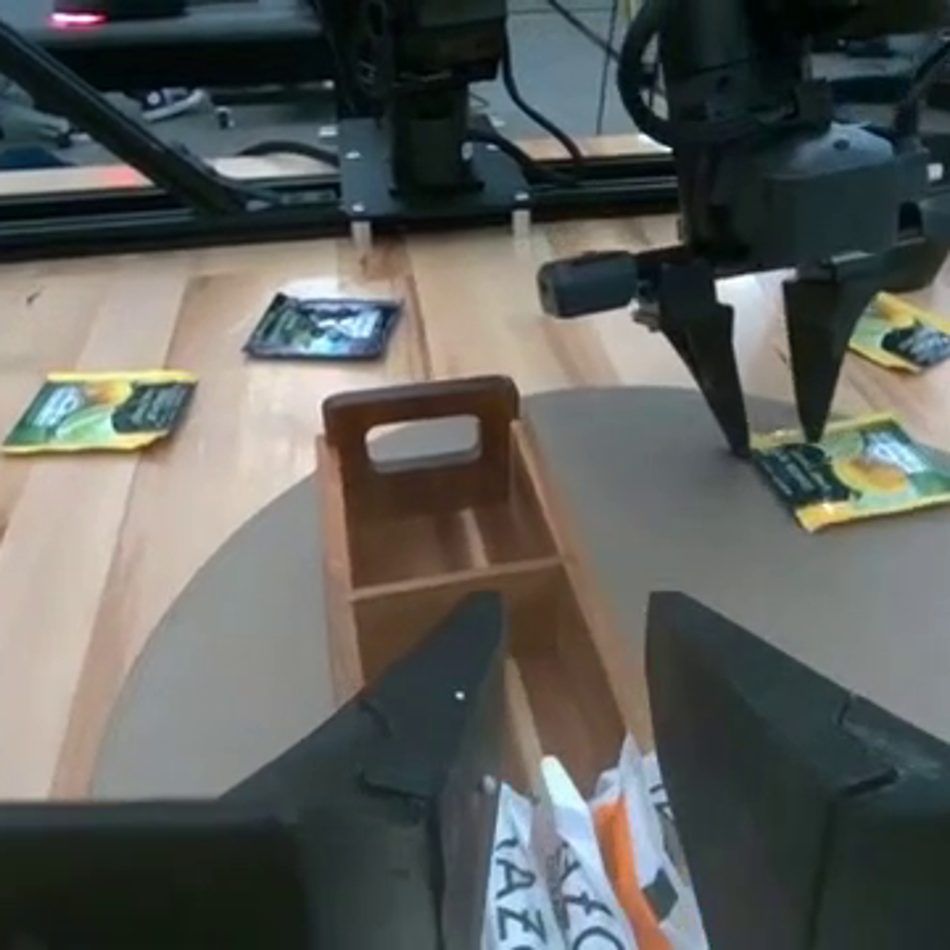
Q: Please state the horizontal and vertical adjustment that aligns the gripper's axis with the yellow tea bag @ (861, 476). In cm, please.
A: right: 14.2 cm; down: 7.2 cm
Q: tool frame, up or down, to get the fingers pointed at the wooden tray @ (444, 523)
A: down
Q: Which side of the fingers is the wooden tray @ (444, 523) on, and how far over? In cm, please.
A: left: 3.5 cm
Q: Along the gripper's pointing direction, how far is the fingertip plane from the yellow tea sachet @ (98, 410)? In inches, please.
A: roughly 11.7 in
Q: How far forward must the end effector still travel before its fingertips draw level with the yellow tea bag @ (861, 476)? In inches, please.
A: roughly 9.8 in
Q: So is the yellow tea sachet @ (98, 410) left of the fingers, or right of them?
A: left
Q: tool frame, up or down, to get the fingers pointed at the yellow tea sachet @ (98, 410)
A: down
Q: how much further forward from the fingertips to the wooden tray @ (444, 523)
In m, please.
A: roughly 0.215 m
